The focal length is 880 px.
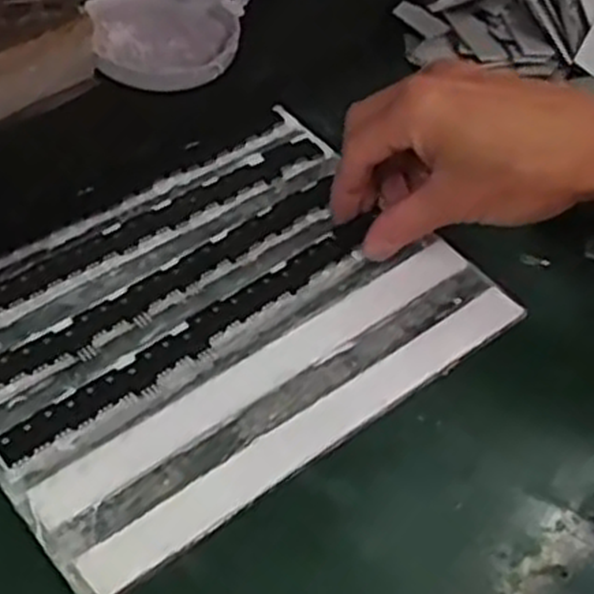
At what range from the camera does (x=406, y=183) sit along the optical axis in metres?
0.447

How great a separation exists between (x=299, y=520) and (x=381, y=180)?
0.182m

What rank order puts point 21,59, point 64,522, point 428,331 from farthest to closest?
point 21,59, point 428,331, point 64,522

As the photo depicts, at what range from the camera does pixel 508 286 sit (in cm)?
45.4

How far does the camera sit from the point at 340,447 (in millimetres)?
382

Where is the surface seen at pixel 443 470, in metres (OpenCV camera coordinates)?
(0.063, 0.075, 0.383)

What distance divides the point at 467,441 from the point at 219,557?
12.3 cm

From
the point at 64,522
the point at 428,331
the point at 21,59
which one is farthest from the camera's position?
the point at 21,59

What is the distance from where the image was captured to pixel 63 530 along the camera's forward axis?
1.119ft

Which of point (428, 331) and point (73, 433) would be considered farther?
point (428, 331)

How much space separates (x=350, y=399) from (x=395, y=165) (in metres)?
0.127

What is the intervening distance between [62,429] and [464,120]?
21.4 centimetres

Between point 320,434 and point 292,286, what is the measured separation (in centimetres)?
8.0

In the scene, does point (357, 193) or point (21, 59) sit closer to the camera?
point (357, 193)

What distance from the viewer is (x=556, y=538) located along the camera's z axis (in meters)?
0.366

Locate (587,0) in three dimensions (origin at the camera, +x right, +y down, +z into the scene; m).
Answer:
(0.179, -0.182, 0.546)

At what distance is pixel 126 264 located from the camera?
42.8cm

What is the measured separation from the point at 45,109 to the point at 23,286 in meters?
0.155

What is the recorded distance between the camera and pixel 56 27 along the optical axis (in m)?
0.490

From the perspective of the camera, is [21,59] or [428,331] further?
[21,59]

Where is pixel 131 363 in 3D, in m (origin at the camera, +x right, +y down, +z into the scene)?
(-0.074, 0.030, 0.388)

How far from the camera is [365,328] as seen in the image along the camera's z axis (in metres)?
0.420

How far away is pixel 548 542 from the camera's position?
36.5cm
